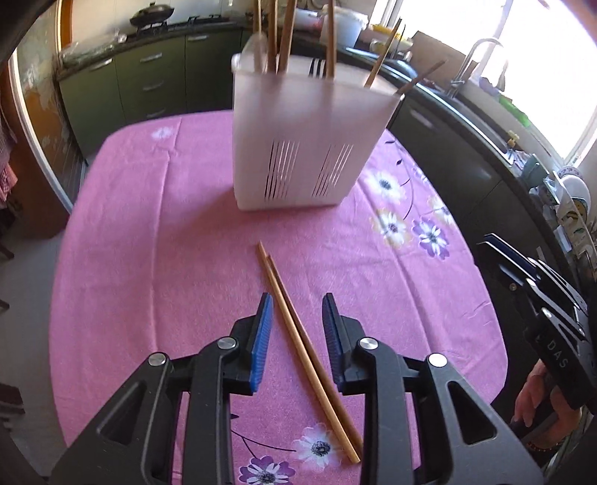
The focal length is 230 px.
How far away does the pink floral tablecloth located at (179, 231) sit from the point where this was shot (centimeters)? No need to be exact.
22 cm
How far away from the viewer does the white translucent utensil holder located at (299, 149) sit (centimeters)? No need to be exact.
19 cm
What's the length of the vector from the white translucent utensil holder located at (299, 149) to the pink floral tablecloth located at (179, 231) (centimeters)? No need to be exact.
15 cm
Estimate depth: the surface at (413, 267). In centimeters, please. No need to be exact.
26 cm
